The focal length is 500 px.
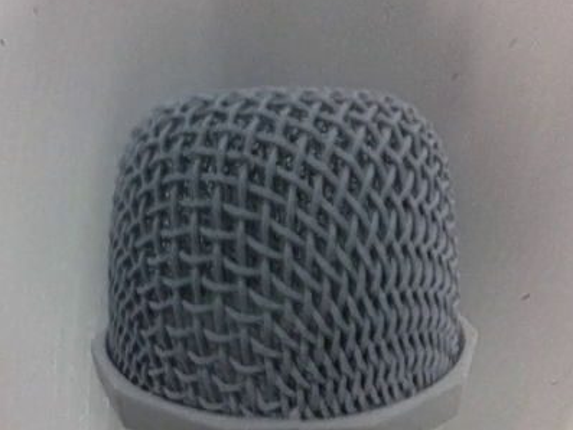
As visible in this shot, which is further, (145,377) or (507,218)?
(507,218)

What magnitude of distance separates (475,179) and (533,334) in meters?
0.036

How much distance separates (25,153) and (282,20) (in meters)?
0.063

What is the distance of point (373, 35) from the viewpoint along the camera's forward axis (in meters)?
0.091

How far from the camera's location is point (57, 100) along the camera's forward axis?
98mm

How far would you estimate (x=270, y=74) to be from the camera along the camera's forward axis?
0.307 ft

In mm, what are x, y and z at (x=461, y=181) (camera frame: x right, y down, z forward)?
(34, -7, 92)

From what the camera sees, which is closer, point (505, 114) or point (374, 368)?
point (374, 368)

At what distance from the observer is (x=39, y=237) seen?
102mm

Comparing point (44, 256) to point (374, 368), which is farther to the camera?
point (44, 256)

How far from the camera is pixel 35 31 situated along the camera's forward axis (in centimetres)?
9.7

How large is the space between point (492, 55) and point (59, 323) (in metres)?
0.110

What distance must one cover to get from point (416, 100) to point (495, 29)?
23 mm

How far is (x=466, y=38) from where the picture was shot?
0.292 ft

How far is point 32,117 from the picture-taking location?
99 mm

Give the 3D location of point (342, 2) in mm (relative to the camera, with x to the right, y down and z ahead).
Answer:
(11, -42, 91)

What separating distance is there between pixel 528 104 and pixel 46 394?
128mm

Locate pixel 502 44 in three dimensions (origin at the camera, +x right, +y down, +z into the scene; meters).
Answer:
(0.043, -0.034, 0.088)

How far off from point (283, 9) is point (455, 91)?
0.037 m

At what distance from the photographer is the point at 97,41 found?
9.6 centimetres

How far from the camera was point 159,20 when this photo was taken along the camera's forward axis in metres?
0.094
